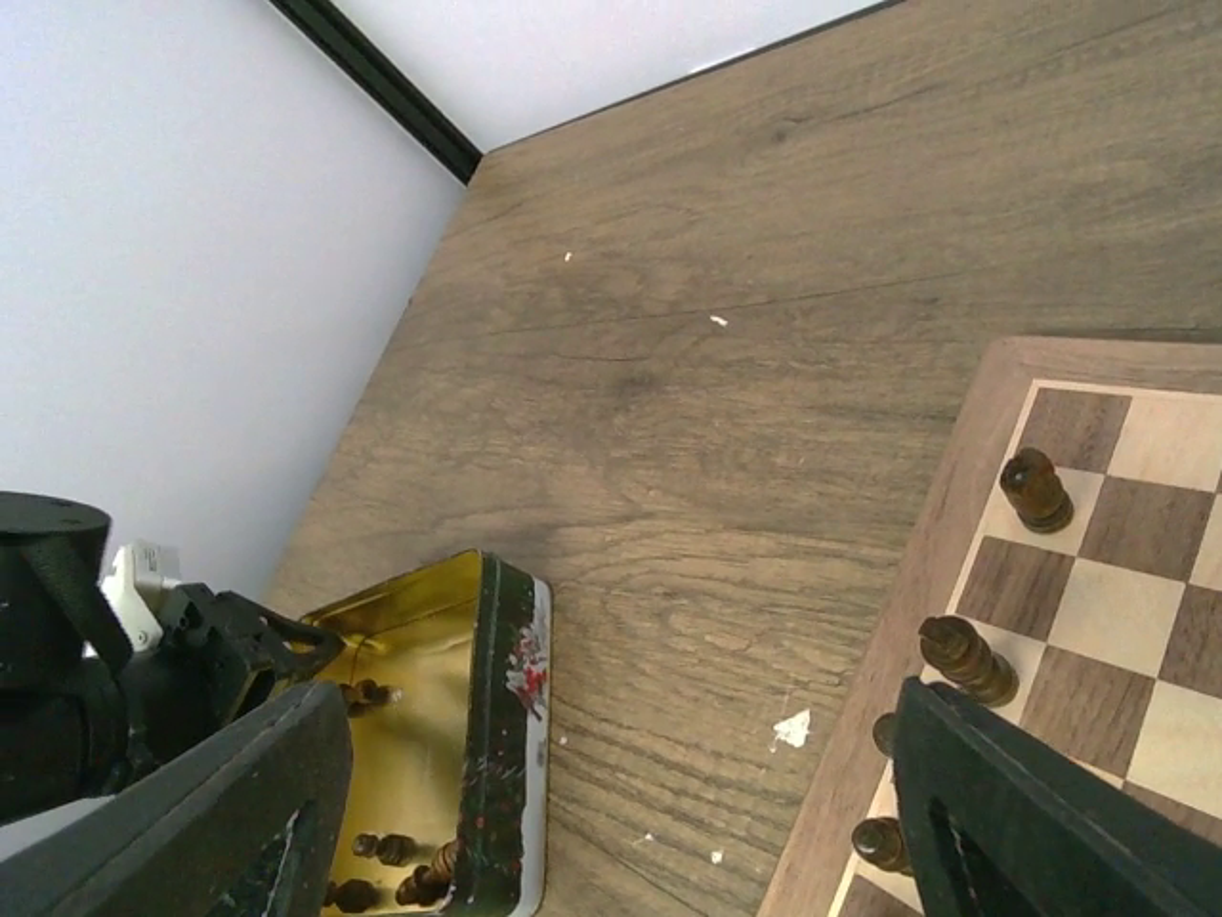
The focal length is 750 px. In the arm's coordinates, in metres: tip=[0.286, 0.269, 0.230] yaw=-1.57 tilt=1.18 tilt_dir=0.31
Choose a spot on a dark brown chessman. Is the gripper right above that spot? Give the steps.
Dark brown chessman: at (875, 835)
Going straight down, the gripper lands at: (1027, 896)
Gap right in the image ≈ -0.022 m
Gap up in the image ≈ 0.010 m
Image right, in the arm's axes = (cos(yaw), sin(yaw)) = (cos(-1.57), sin(-1.57)) = (0.001, -1.000)
Image up, in the arm's axes = (-sin(yaw), cos(yaw)) = (1.000, 0.001)
Move = gap right × image right + gap up × image up = -0.022 × (0.001, -1.000) + 0.010 × (1.000, 0.001) = (0.010, 0.022) m
New position = tip + move = (0.286, 0.269) + (0.010, 0.022) = (0.296, 0.291) m
Length of the move = √(0.010² + 0.022²) = 0.024 m
Lined up (within 0.02 m)? 0.024 ≥ 0.02, so no
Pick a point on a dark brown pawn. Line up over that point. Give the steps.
Dark brown pawn: at (1033, 488)
Going straight down, the gripper lands at: (1027, 896)
Gap right in the image ≈ 0.046 m
Gap up in the image ≈ 0.103 m
Image right, in the arm's axes = (cos(yaw), sin(yaw)) = (cos(-1.57), sin(-1.57)) = (0.001, -1.000)
Image up, in the arm's axes = (-sin(yaw), cos(yaw)) = (1.000, 0.001)
Move = gap right × image right + gap up × image up = 0.046 × (0.001, -1.000) + 0.103 × (1.000, 0.001) = (0.103, -0.046) m
New position = tip + move = (0.286, 0.269) + (0.103, -0.046) = (0.389, 0.223) m
Length of the move = √(0.103² + (-0.046)²) = 0.113 m
Lined up already (within 0.02 m)? 0.113 ≥ 0.02, so no
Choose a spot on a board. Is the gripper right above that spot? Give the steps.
Board: at (1100, 610)
Going straight down, the gripper lands at: (1027, 896)
Gap right in the image ≈ 0.050 m
Gap up in the image ≈ 0.073 m
Image right, in the arm's axes = (cos(yaw), sin(yaw)) = (cos(-1.57), sin(-1.57)) = (0.001, -1.000)
Image up, in the arm's axes = (-sin(yaw), cos(yaw)) = (1.000, 0.001)
Move = gap right × image right + gap up × image up = 0.050 × (0.001, -1.000) + 0.073 × (1.000, 0.001) = (0.073, -0.050) m
New position = tip + move = (0.286, 0.269) + (0.073, -0.050) = (0.359, 0.219) m
Length of the move = √(0.073² + (-0.050)²) = 0.088 m
Lined up (within 0.02 m)? 0.088 ≥ 0.02, so no
